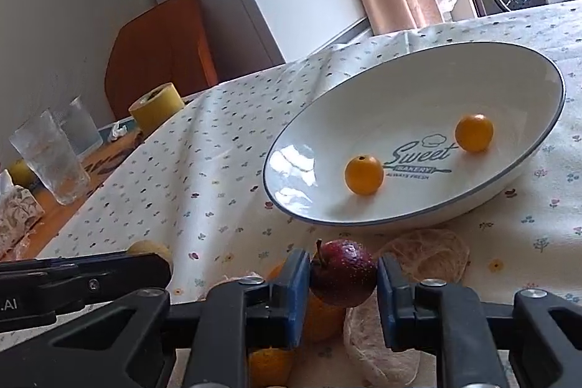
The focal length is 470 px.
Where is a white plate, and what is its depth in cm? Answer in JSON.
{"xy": [396, 111], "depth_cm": 36.3}
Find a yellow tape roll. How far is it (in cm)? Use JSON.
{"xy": [162, 102], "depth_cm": 62.6}
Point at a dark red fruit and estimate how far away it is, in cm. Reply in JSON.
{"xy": [345, 271], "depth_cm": 12.6}
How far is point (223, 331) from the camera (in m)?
0.074
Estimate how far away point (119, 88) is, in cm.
128.9
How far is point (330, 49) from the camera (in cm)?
60.7
